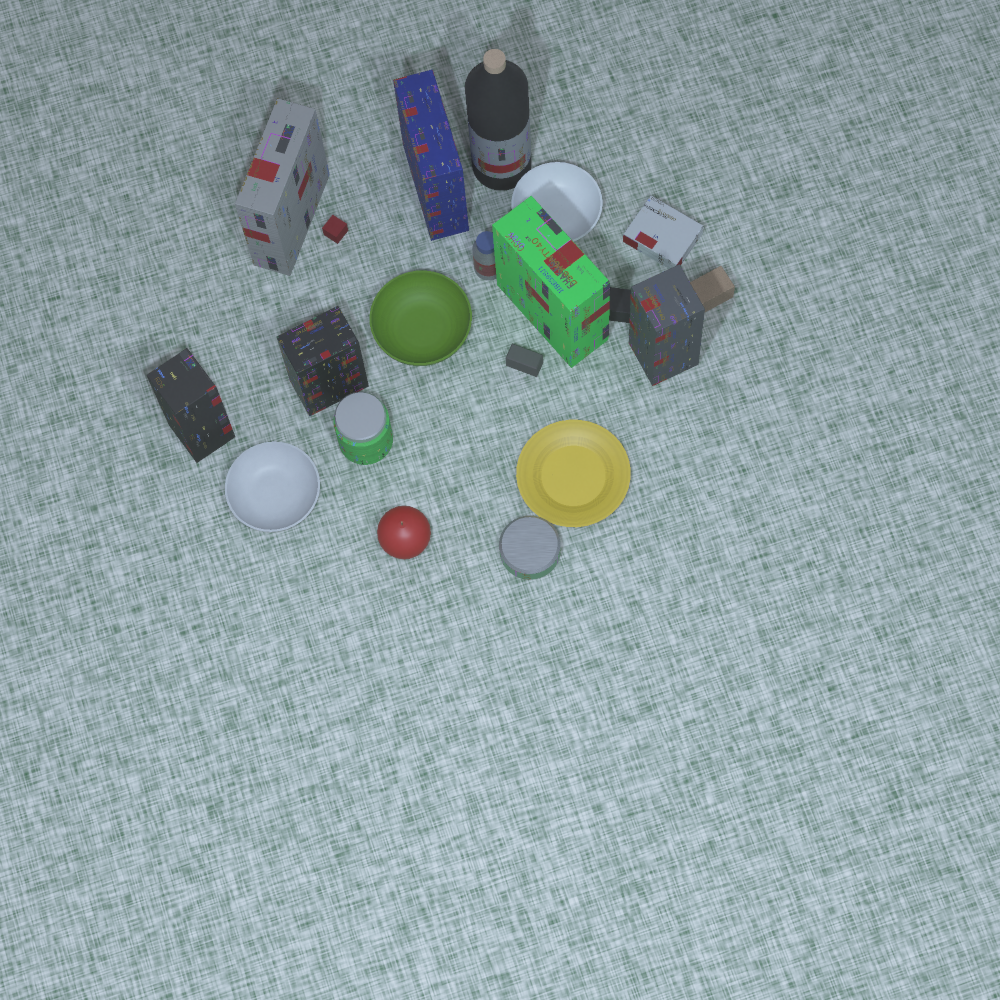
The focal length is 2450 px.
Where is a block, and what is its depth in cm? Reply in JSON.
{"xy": [335, 229], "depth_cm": 354.9}
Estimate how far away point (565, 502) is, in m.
3.42
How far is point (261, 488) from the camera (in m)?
3.44
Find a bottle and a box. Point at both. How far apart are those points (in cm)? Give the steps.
Bottle: at (484, 256), depth ≈ 347.5 cm
Box: at (663, 233), depth ≈ 352.3 cm
Gap in the image plane ≈ 26.0 cm
Depth gap = 352.3 − 347.5 = 4.8 cm
Distance = √(gap in the image plane² + depth gap²) = √(26.0² + 4.8²) = 26.4 cm
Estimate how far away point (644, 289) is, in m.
3.31
